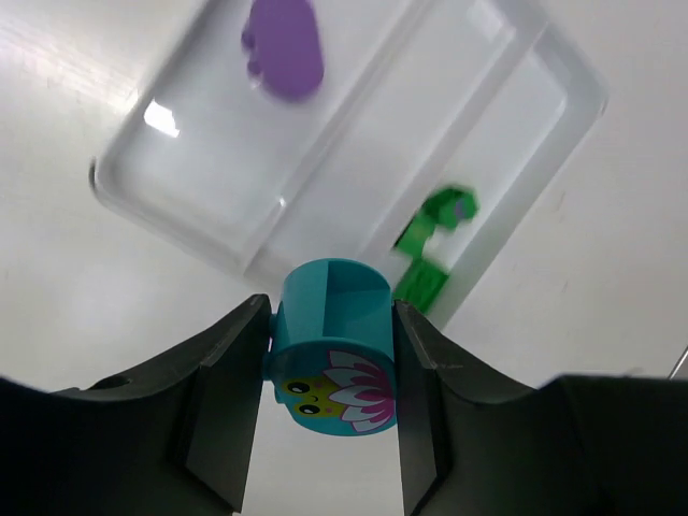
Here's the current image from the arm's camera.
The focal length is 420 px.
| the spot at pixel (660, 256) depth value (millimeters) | 447 |
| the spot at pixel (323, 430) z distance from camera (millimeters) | 148 |
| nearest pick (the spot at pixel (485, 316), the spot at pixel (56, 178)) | spot at pixel (56, 178) |
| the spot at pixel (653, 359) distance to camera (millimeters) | 494 |
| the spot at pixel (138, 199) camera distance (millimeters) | 274 |
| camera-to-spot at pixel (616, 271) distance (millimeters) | 433 |
